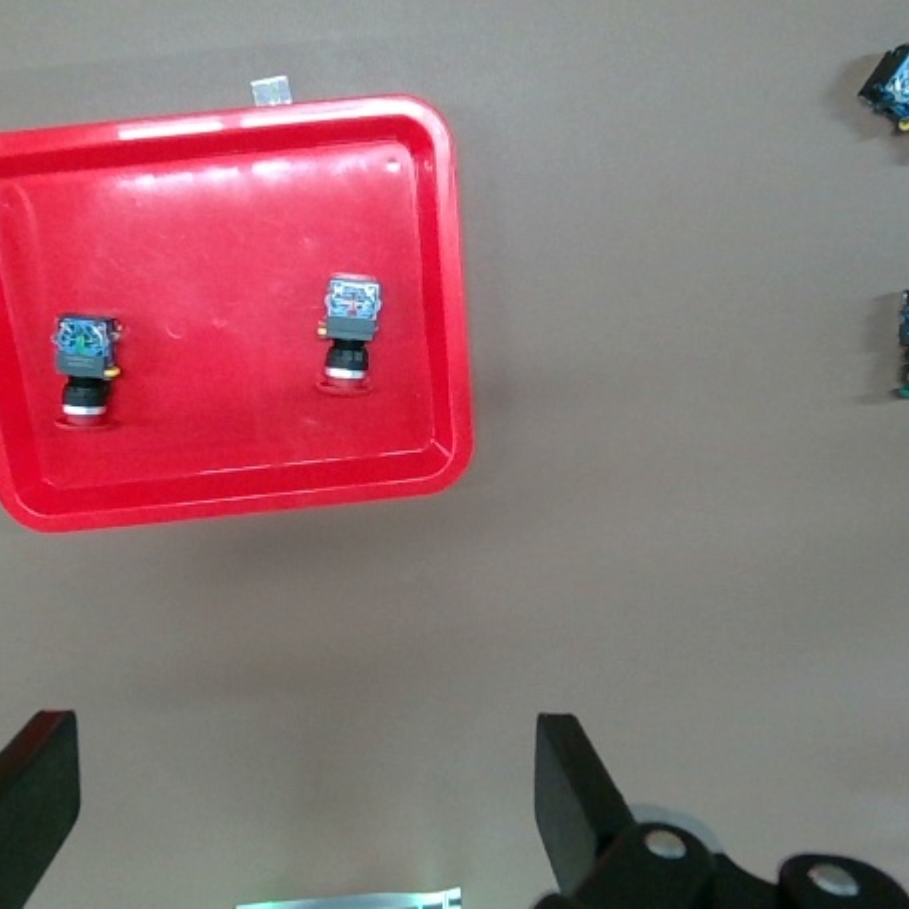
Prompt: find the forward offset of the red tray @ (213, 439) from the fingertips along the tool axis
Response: 0.394 m ahead.

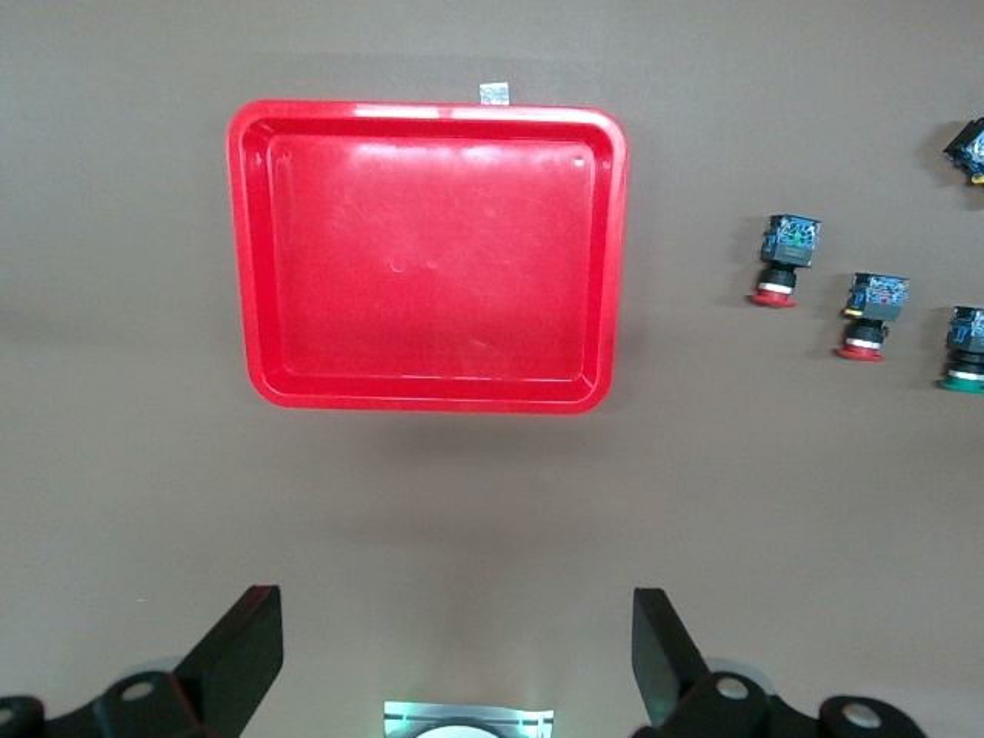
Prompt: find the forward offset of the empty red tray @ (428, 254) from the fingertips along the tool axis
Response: 0.385 m ahead.

